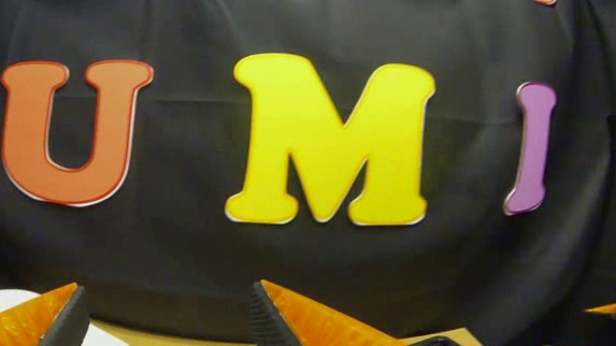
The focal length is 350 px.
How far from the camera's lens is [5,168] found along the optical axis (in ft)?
1.389

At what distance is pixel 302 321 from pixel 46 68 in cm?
59.2

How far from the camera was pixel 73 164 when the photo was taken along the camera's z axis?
454 millimetres

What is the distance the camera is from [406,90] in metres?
0.538

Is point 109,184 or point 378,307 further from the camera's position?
point 378,307

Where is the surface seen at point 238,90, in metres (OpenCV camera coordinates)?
(-0.101, -0.140, 0.496)

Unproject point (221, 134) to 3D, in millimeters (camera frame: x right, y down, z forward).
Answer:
(-126, -64, 495)

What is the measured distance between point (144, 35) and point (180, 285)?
472 mm

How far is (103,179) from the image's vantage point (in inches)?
18.32

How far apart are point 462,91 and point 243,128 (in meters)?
0.387

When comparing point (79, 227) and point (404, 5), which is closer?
point (79, 227)

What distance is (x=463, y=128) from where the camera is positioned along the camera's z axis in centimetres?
55.1

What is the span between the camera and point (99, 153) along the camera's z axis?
46.1cm

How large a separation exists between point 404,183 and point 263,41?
1.097 ft

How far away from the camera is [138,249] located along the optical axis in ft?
1.596

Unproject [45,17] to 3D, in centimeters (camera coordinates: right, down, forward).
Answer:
(-44.3, -32.4, 42.1)

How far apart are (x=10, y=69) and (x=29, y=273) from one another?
45.1 cm

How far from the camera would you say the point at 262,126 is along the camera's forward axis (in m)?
0.502

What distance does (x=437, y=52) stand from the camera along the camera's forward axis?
54.6cm

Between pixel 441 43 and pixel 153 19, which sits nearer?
pixel 153 19

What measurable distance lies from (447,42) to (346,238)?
416 mm
